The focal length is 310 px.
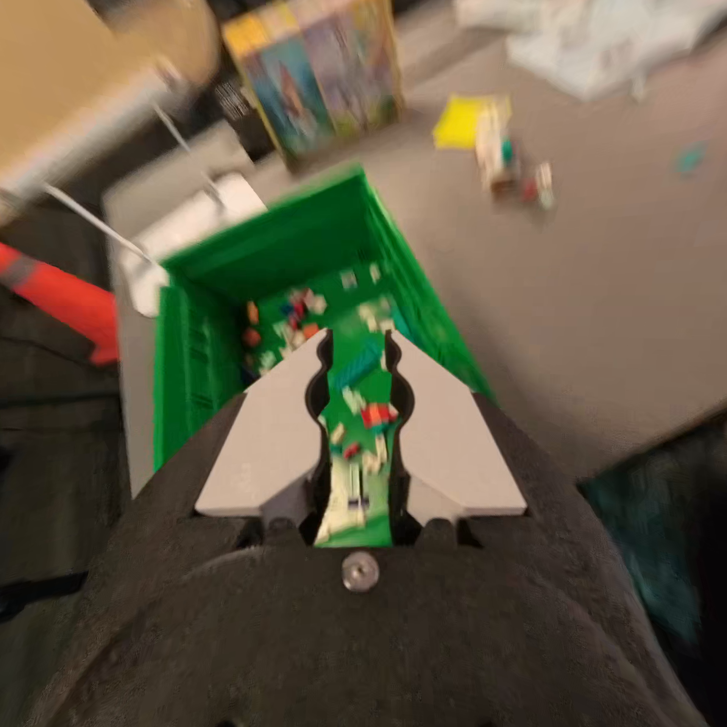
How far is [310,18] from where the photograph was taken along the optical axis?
34.3 cm

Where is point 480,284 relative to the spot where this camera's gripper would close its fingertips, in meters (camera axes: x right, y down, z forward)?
(0.119, -0.066, 0.158)

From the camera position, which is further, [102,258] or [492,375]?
[102,258]

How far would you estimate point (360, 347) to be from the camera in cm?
31.3

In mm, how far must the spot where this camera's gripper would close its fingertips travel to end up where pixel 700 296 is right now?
301

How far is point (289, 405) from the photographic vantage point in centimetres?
9.0

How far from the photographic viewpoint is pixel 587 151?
343 millimetres

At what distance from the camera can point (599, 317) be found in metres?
0.268

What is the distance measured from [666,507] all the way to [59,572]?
1.597m

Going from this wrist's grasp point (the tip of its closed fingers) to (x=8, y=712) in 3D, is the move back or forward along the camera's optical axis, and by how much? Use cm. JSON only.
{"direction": "forward", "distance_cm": 75.4}

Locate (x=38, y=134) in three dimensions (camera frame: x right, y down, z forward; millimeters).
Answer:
(-307, -216, 288)

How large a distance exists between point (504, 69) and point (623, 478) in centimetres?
56.3

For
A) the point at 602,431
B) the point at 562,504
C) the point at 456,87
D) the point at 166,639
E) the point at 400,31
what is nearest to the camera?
the point at 166,639

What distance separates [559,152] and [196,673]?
49.0 centimetres

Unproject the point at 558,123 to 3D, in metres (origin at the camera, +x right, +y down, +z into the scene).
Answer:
(0.237, -0.293, 0.372)

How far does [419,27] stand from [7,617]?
1106 mm

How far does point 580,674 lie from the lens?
4.0 cm

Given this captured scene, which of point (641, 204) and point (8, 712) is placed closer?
point (641, 204)

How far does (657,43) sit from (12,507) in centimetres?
210.0

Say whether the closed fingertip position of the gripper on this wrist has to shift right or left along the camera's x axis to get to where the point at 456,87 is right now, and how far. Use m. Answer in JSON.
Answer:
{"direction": "right", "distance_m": 0.137}

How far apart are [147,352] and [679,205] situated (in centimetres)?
59.8

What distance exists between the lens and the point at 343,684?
3.9 cm

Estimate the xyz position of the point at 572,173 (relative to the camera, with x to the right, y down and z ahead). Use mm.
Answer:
(231, -210, 337)

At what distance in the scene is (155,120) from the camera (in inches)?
86.49

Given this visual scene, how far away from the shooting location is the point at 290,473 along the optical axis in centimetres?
7.0

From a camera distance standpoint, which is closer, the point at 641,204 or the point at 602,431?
the point at 602,431

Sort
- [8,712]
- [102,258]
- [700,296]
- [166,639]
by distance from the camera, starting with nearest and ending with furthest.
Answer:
[166,639]
[700,296]
[8,712]
[102,258]
